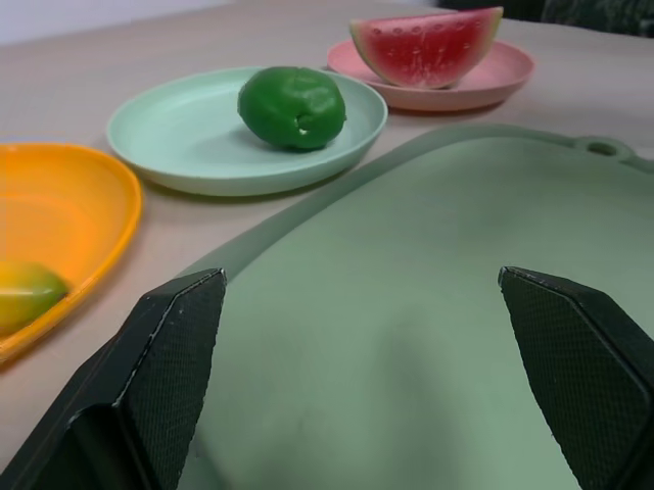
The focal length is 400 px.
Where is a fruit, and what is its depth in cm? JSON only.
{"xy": [425, 51], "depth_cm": 33.6}
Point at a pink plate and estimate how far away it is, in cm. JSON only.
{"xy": [505, 70], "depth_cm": 38.7}
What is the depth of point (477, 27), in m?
0.326
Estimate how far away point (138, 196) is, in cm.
21.7
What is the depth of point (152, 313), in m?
0.071
